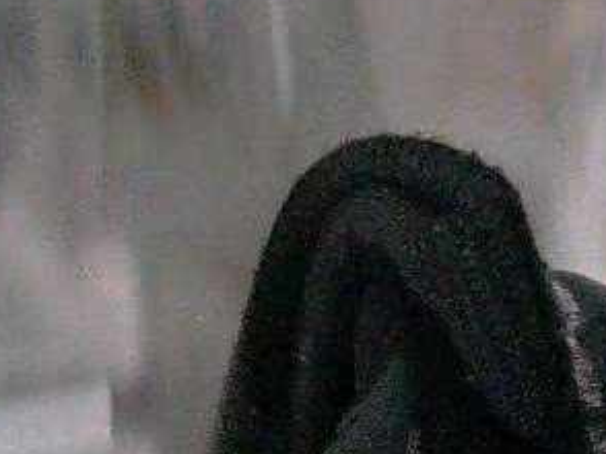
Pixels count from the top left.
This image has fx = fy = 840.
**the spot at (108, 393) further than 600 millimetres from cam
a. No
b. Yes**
b

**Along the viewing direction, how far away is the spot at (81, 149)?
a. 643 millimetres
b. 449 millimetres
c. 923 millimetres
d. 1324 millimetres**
c

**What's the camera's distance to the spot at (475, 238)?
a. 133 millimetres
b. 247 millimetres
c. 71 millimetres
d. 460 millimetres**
c

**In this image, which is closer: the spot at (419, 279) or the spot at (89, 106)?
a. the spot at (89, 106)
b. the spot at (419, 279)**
b

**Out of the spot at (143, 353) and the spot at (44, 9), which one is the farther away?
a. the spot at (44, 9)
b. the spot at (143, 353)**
a

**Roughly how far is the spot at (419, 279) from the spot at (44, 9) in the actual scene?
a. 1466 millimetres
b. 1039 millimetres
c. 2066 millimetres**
b

